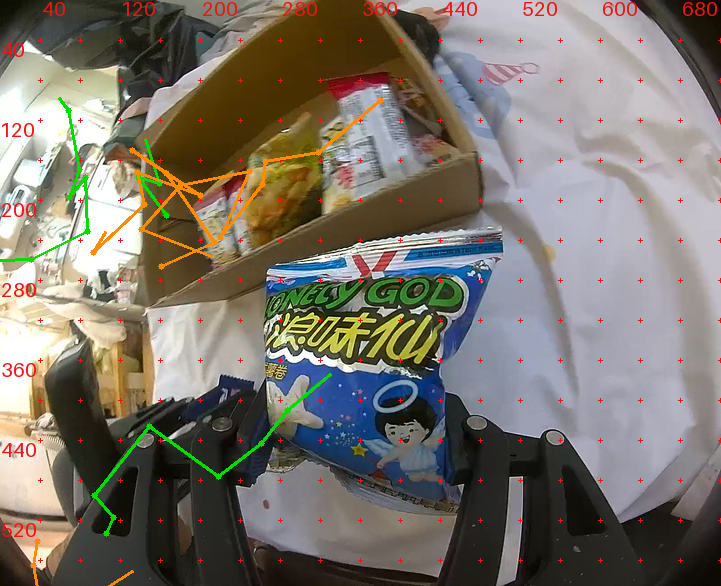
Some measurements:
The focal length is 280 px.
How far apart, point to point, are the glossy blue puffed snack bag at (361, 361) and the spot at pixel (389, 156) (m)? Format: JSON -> {"estimate_m": 0.108}
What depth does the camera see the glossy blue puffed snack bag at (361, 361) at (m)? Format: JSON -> {"estimate_m": 0.078}
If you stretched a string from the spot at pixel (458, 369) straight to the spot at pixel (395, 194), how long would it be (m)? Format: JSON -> {"estimate_m": 0.105}
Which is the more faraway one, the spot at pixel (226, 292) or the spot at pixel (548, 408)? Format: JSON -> {"estimate": "spot at pixel (226, 292)"}
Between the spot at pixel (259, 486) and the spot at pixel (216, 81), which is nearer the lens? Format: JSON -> {"estimate": "spot at pixel (216, 81)"}
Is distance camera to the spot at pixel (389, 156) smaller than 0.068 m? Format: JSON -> {"estimate": false}
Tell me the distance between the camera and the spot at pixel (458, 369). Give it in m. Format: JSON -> {"estimate_m": 0.152}
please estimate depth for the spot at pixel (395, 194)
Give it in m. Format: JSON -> {"estimate_m": 0.111}
